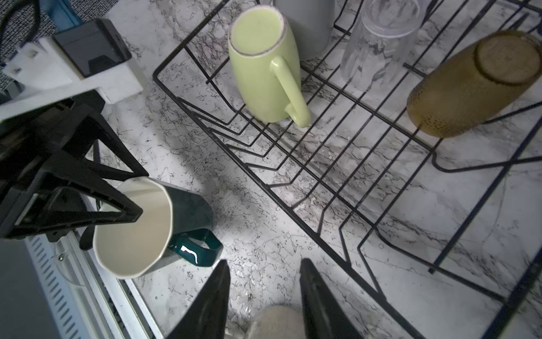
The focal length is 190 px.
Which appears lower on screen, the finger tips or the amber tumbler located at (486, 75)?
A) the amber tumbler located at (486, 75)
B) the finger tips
B
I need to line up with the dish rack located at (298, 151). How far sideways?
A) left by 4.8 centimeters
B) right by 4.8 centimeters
B
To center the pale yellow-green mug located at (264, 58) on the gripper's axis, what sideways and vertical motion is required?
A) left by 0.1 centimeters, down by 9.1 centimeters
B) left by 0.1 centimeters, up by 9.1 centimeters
B
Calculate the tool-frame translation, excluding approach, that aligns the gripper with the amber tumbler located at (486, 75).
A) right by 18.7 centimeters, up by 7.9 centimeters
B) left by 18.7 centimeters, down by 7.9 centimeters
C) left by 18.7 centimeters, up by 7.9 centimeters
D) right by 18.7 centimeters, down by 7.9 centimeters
A
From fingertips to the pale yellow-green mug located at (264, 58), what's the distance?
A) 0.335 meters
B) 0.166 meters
B
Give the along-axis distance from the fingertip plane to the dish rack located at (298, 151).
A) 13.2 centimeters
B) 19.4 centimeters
B
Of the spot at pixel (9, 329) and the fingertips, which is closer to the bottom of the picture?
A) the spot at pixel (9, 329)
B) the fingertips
A
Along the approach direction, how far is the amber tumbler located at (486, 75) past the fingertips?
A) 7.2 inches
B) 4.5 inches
B
